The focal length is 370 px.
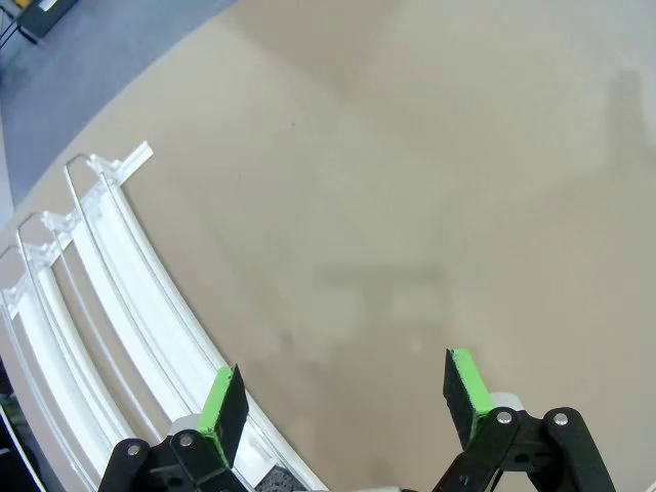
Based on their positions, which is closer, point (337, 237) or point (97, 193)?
point (337, 237)

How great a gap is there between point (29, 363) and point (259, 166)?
306mm

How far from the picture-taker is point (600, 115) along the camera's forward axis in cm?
23.2

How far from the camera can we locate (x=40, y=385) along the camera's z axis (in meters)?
0.270

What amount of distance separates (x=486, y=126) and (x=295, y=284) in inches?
7.04

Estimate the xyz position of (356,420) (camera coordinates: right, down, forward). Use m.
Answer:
(0.018, 0.114, 0.233)

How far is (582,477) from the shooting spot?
0.203 feet

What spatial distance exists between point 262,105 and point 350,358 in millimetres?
201

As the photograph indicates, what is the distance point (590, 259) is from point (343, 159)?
195mm

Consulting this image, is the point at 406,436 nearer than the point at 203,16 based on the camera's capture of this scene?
Yes

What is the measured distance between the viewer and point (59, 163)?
304 millimetres

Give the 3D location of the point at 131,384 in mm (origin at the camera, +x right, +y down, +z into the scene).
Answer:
(-156, 105, 253)

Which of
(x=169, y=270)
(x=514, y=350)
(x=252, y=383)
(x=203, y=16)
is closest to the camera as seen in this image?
(x=514, y=350)

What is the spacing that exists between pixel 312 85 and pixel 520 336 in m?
0.239

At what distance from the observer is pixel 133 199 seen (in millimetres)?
282

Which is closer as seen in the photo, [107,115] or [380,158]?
[380,158]

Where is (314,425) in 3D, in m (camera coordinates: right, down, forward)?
(-0.010, 0.119, 0.237)

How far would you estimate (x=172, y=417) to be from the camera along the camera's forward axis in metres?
0.243

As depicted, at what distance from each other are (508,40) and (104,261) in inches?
15.29

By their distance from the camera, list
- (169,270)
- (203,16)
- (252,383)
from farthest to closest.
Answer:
1. (203,16)
2. (169,270)
3. (252,383)

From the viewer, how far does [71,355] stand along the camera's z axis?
0.874ft

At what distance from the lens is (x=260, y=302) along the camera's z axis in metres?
0.253

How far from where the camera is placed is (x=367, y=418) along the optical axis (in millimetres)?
232
